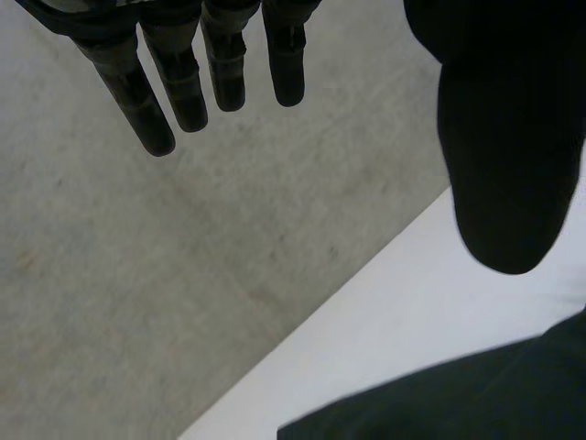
> Work out how far the surface at (258,405) is from the camera's viewpoint. Roughly is fine.
57 centimetres
> What is the depth value of the surface at (71,224)? Roughly is fine.
62 centimetres
> Which sits further from the lens, the surface at (276,226) or the surface at (100,207)?
the surface at (276,226)
> Find the real distance, not the image one, between the surface at (276,226) and the surface at (71,224). Roughly is fine.
38 centimetres
> I'd like the distance from the camera to the surface at (175,329). Roughly is fine.
67 centimetres
> the surface at (322,71) or the surface at (193,241) nearer to camera
the surface at (193,241)
> Estimate how far the surface at (322,71) lies from the surface at (258,405) in the physical scene. Roughly is fine.
70 centimetres
